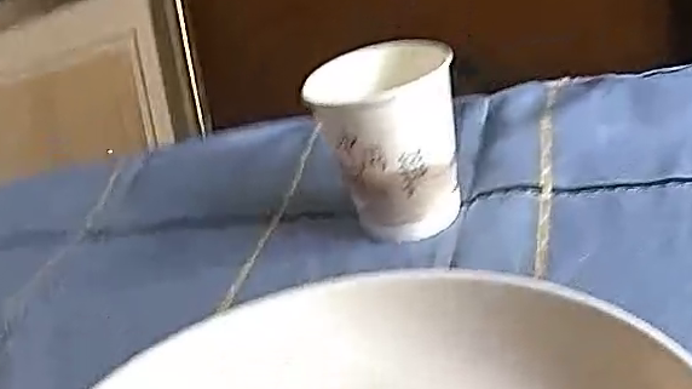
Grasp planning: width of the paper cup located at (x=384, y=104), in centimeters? 6.2 centimeters.
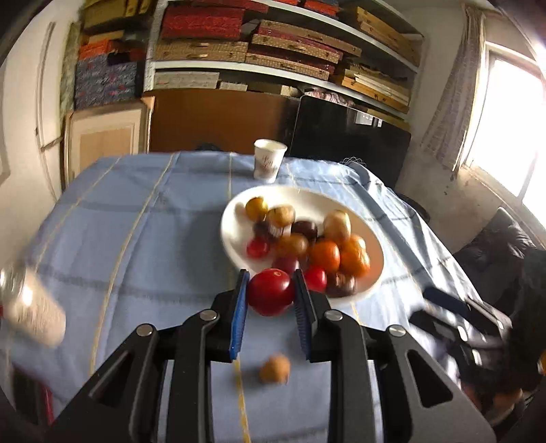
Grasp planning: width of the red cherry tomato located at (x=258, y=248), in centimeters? 2.7 centimeters.
